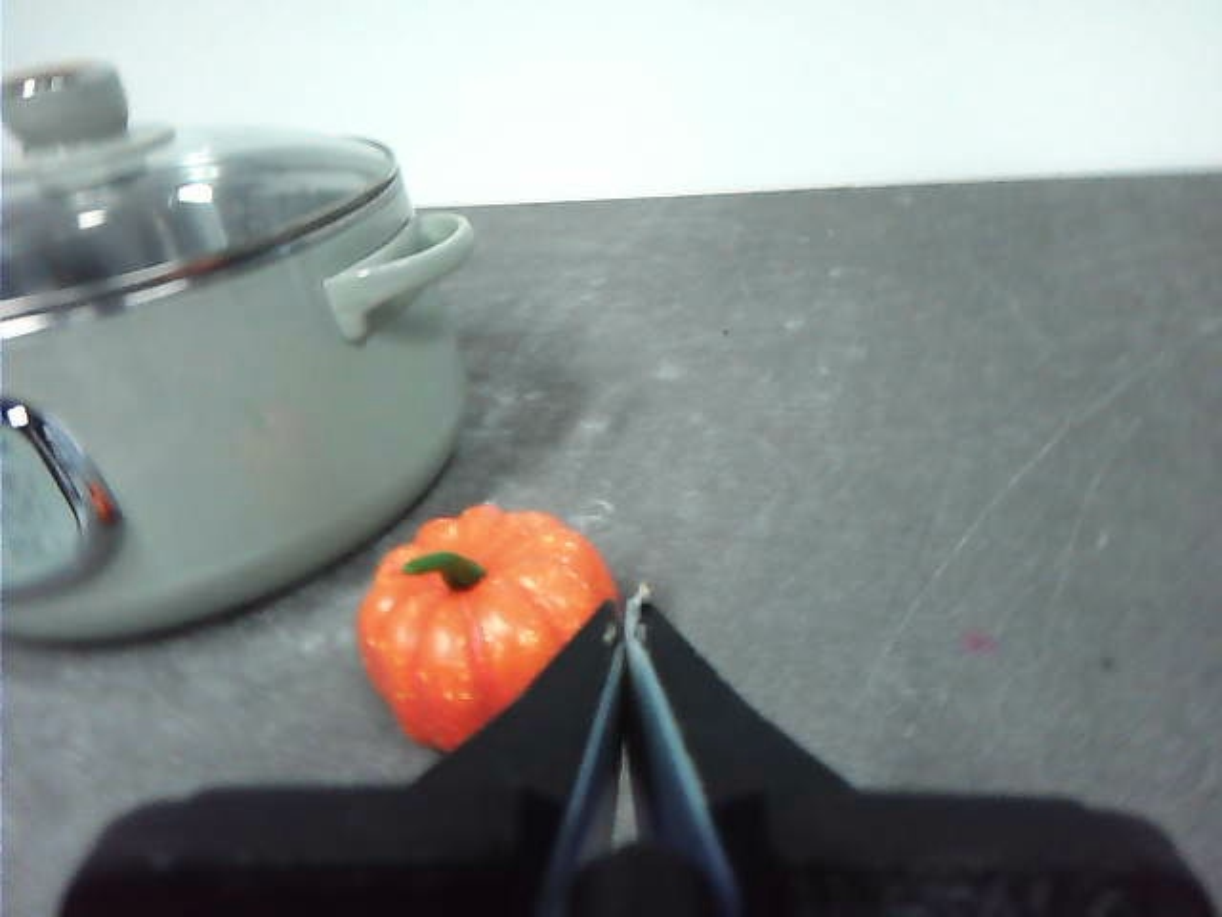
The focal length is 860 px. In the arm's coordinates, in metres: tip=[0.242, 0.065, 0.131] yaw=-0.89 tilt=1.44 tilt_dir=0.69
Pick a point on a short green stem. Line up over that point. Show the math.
Short green stem: at (445, 568)
Where the gripper would land: below the picture
Error right in the picture ≈ -0.062 m
Error up in the picture ≈ 0.105 m
Picture right, in the arm's axes = (cos(yaw), sin(yaw)) = (cos(-0.89), sin(-0.89)) = (0.629, -0.777)
Picture up, in the arm's axes = (-sin(yaw), cos(yaw)) = (0.777, 0.629)
Move = error right * picture right + error up * picture up = -0.062 * (0.629, -0.777) + 0.105 * (0.777, 0.629) = (0.043, 0.114) m
Goal = tip + move = (0.242, 0.065) + (0.043, 0.114) = (0.285, 0.179) m
Distance to move = sqrt(0.043^2 + 0.114^2) = 0.122 m
Already lined up (within 0.02 m)? 0.122 >= 0.02, so no
